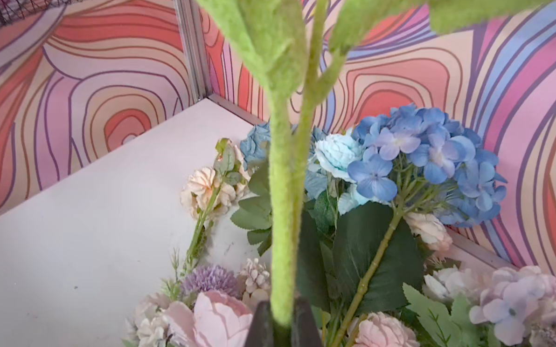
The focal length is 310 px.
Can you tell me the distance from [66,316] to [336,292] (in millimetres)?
317

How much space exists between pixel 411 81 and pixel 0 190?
676 mm

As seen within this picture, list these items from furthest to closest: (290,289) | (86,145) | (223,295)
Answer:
(86,145)
(223,295)
(290,289)

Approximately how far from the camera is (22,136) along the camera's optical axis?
528 millimetres

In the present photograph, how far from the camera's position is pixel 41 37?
1.570 feet

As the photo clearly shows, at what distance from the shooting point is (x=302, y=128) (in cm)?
8.0

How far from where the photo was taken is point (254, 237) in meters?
0.452

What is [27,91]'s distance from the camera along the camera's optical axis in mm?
502

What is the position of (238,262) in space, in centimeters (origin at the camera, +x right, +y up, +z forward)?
(-5.3, -10.9, 43.3)

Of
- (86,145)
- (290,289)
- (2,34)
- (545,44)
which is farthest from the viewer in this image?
(86,145)

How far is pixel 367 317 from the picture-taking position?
12.62 inches

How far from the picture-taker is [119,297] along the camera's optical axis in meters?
0.407

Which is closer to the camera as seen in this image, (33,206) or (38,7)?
(38,7)

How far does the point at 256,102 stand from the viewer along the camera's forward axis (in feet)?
2.143

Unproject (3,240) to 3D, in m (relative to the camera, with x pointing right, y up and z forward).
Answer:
(-0.391, -0.086, 0.466)

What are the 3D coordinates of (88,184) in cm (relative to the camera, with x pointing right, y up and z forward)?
(-31.4, -1.4, 53.3)

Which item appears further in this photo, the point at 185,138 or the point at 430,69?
the point at 185,138

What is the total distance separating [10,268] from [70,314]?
0.399 feet

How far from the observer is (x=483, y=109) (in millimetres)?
367

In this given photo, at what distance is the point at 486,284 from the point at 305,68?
28.8 cm

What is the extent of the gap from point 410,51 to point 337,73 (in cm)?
36.9

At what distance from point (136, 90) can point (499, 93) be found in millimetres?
623

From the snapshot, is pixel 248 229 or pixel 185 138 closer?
pixel 248 229
